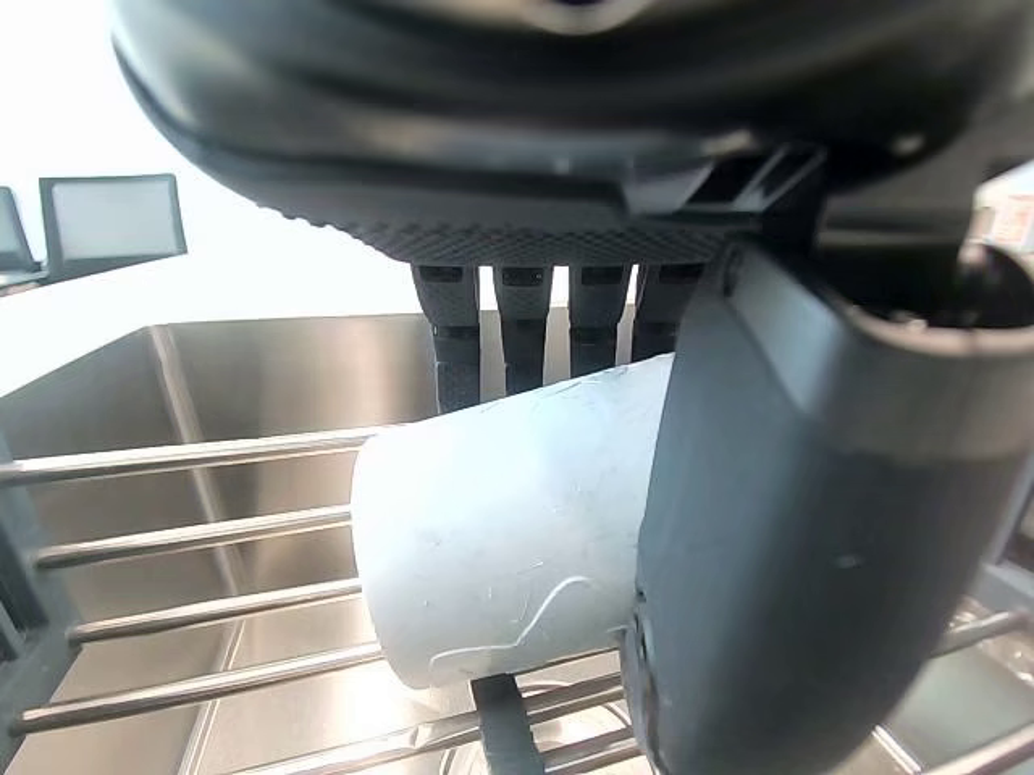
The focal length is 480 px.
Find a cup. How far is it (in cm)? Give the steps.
Pixel: (500, 549)
Opposite edges: (497, 401), (567, 658)
Apparent size = √((567 - 497)² + (658 - 401)²) = 266 px
Actual size ≈ 5.1 cm
Depth = focal length × actual size / apparent size = 480 × 5.1 / 266 = 9.2 cm
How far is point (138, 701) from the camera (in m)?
0.118
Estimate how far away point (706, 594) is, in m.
0.063
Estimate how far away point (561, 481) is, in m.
0.088
